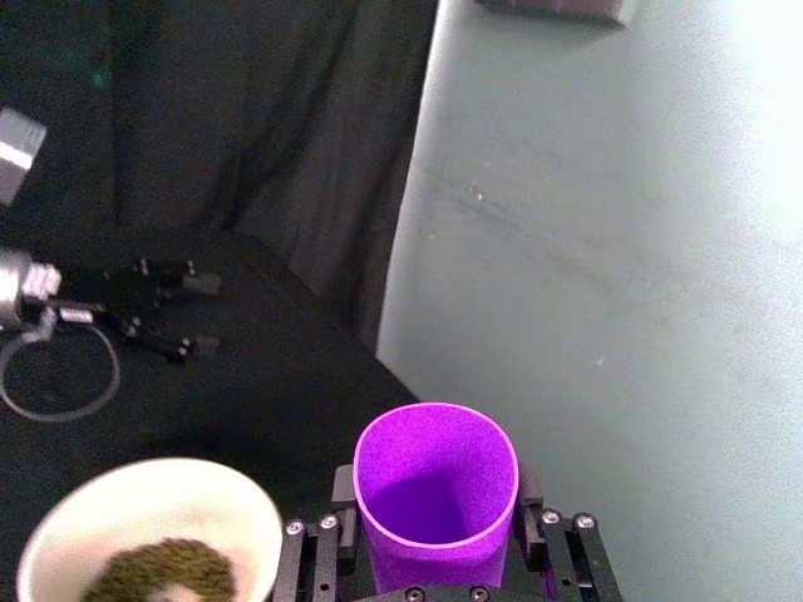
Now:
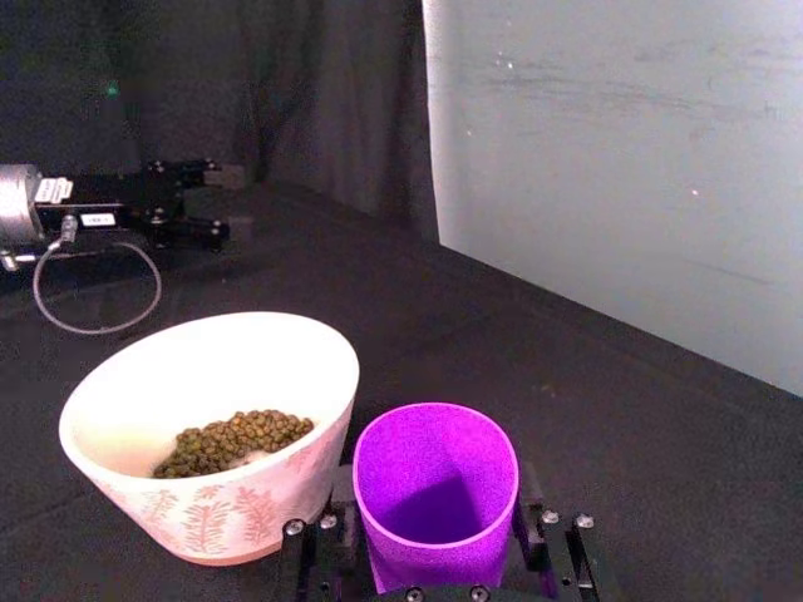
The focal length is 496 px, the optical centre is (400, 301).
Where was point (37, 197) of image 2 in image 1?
[24, 287]
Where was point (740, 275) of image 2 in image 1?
[620, 440]
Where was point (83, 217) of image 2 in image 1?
[62, 310]
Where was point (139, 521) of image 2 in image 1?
out of view
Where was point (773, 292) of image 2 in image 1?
[640, 463]
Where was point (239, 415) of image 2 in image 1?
[167, 543]
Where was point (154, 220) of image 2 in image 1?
[131, 332]
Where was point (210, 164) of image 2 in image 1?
[190, 270]
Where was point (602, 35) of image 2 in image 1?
[559, 207]
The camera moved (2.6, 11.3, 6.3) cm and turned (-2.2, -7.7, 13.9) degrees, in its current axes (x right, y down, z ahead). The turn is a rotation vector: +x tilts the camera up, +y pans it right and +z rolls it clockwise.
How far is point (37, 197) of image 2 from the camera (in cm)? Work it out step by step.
Same point in image 1: (24, 287)
Lens distortion: small
Without the rotation = (24, 287) rotated by (2.2, 7.7, -13.9) degrees = (124, 345)
Shift in y = 345 - 197 = 148 px
Pixels from centre = 345 - 301 = 44 px
Depth = (focal length * move down - pixels from centre * move ahead) / shift = (496 * 11.3 - 44 * 6.3) / 148 = (5604.8 - 277.2) / 148 = 5327.6 / 148 = 36.0 cm
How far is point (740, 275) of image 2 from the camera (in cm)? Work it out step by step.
Same point in image 1: (620, 440)
Lens distortion: small
Without the rotation = (620, 440) rotated by (2.2, 7.7, -13.9) degrees = (730, 361)
Shift in y = 361 - 275 = 86 px
Pixels from centre = 361 - 301 = 60 px
Depth = (focal length * move down - pixels from centre * move ahead) / shift = (496 * 11.3 - 60 * 6.3) / 86 = (5604.8 - 378) / 86 = 5226.8 / 86 = 60.8 cm
